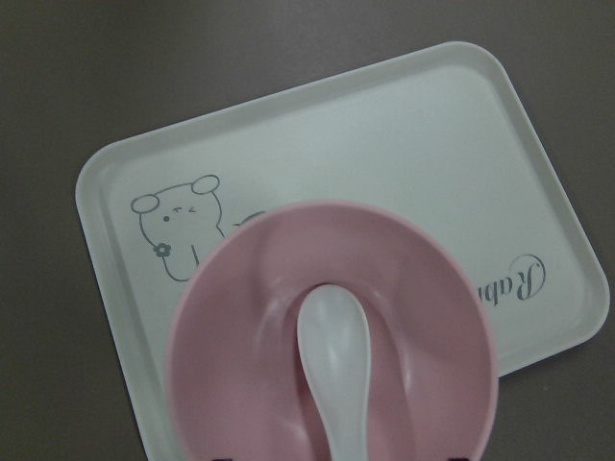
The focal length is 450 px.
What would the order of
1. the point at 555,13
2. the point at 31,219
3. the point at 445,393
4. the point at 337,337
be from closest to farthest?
the point at 445,393
the point at 337,337
the point at 31,219
the point at 555,13

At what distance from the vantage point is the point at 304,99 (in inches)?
12.46

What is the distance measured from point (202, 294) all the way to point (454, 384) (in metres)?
0.12

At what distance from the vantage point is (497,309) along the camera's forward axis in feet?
0.97

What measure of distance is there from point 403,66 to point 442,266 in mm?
186

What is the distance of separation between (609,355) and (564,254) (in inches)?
2.80

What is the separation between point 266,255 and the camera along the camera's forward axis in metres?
0.22

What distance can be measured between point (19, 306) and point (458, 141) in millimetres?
312

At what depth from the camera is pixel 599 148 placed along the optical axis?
0.33 meters

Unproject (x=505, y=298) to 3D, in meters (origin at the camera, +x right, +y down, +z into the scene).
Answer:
(0.131, 0.043, 0.297)

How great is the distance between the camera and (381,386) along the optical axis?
23.5 cm

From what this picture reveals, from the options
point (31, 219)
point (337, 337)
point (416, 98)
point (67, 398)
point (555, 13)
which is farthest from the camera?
point (555, 13)

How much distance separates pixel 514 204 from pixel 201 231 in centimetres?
21.6

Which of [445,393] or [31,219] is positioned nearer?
[445,393]

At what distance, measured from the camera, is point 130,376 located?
27.2 centimetres

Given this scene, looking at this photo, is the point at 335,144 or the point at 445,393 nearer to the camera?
the point at 445,393

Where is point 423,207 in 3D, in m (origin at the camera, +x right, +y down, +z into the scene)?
(0.079, -0.017, 0.308)

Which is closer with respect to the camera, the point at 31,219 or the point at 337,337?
the point at 337,337

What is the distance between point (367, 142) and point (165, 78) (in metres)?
0.15

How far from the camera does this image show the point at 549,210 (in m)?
0.31

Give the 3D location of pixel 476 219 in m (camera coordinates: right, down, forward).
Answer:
(0.116, -0.009, 0.308)

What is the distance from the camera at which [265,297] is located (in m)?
0.23

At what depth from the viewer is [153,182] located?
0.30 meters
